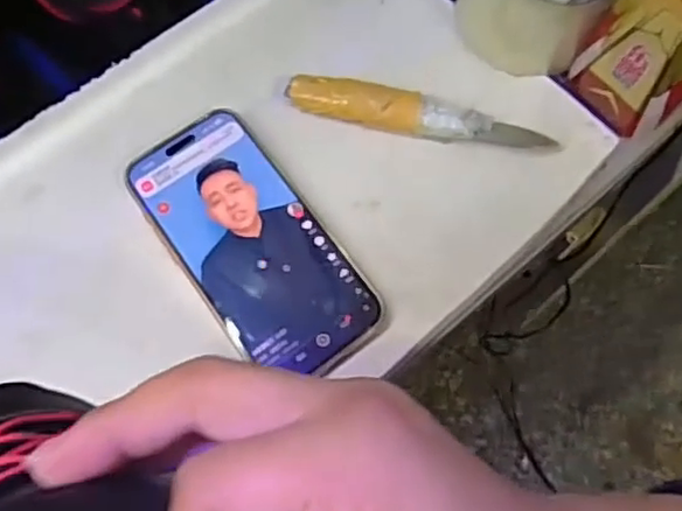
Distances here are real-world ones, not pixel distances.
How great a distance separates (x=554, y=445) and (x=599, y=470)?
7.8 centimetres

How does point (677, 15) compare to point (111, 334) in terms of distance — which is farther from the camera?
point (111, 334)

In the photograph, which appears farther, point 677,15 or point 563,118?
point 563,118

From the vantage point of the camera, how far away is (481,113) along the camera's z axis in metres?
0.447

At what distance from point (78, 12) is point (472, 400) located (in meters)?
0.876

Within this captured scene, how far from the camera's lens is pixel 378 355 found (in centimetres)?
41.7

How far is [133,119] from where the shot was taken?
17.97 inches

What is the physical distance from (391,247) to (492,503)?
0.843 ft

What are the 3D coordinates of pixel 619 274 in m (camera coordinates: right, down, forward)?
(0.484, 0.028, 1.290)

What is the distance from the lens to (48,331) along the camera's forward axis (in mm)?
417

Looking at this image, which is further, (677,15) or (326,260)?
(326,260)

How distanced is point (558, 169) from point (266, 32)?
209 mm

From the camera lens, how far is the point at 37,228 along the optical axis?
0.435 metres

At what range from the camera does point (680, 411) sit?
49.42 inches

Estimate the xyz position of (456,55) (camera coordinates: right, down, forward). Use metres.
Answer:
(0.076, -0.135, 0.474)

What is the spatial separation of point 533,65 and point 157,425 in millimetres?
356

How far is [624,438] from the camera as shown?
3.957 ft

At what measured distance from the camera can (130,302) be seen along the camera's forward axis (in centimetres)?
41.6

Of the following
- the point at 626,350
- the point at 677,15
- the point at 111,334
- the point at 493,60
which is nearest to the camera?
the point at 677,15

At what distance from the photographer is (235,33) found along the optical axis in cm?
47.2

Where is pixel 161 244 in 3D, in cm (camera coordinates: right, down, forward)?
(-10.4, -0.8, 42.5)

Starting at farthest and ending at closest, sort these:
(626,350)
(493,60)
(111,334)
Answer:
(626,350), (493,60), (111,334)

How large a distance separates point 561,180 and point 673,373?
954 mm
